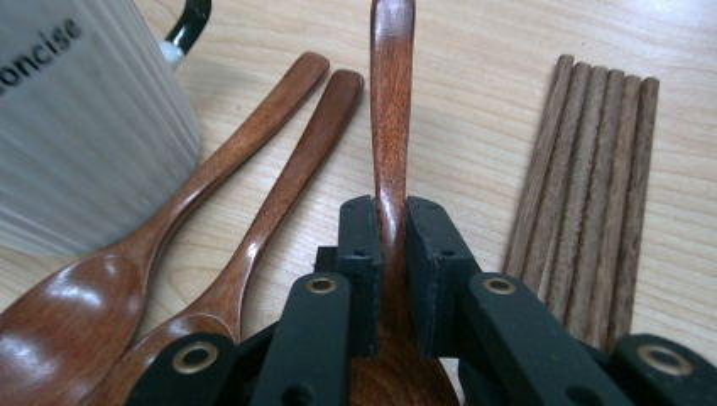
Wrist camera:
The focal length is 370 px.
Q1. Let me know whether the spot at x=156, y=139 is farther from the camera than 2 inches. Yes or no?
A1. Yes

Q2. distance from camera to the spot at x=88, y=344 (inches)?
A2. 4.5

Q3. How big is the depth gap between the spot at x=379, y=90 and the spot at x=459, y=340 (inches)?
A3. 0.8

